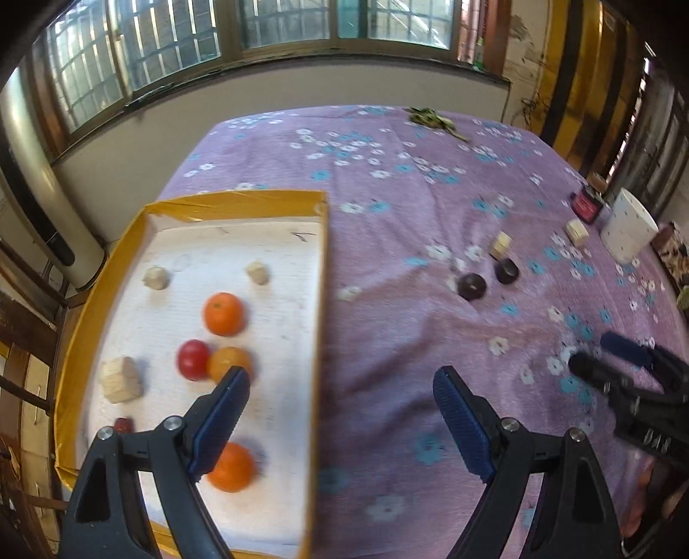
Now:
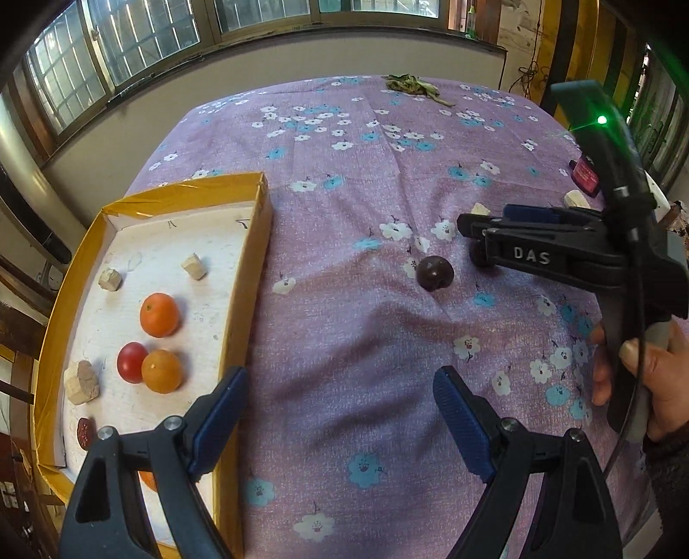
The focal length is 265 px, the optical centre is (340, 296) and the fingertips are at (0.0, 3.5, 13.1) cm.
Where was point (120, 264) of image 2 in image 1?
[164, 264]
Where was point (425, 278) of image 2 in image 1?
[465, 291]
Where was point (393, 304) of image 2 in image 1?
[442, 311]
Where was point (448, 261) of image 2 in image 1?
[483, 278]
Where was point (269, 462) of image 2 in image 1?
[343, 450]
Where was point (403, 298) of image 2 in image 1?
[450, 306]
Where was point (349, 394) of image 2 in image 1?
[414, 385]
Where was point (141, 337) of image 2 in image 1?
[199, 336]
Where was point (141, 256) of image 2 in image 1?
[189, 258]
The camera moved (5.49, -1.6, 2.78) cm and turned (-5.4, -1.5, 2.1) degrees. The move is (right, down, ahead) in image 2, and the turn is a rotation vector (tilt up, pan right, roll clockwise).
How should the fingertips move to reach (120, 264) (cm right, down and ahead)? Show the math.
Match in image 1: (164, 264)
Lens distortion: too large to triangulate
Depth ≈ 21.8 cm
Right of the camera ≈ -24.4 cm
Down from the camera ≈ -3.5 cm
From the fingertips = (right, down, depth) - fingertips = (-24.4, -3.5, 21.8) - (0.0, 3.5, 13.1) = (-24.4, -7.0, 8.7) cm
Between the fingers? no
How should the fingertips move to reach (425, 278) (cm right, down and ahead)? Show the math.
Match in image 1: (465, 291)
Lens distortion: too large to triangulate
Depth ≈ 18.3 cm
Right of the camera ≈ 6.1 cm
Down from the camera ≈ -1.3 cm
From the fingertips = (right, down, depth) - fingertips = (6.1, -1.3, 18.3) - (0.0, 3.5, 13.1) = (6.1, -4.8, 5.2) cm
Between the fingers? no
